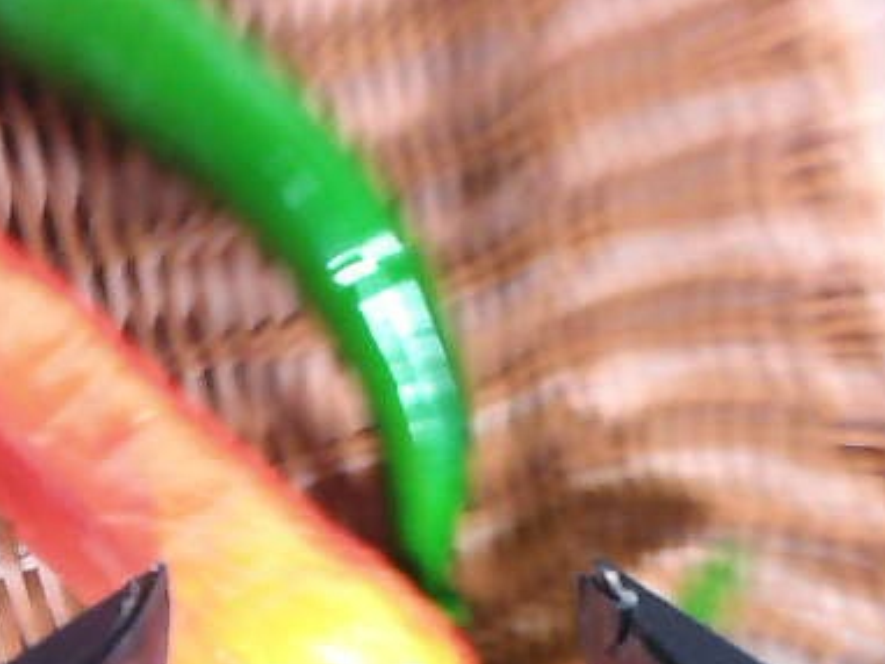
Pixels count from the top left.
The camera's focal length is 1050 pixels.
> Which way must the carrot move to reach the long green pepper, left or right?
Right.
> Answer down or up: on screen, which way is the carrot from the long green pepper?
Down.
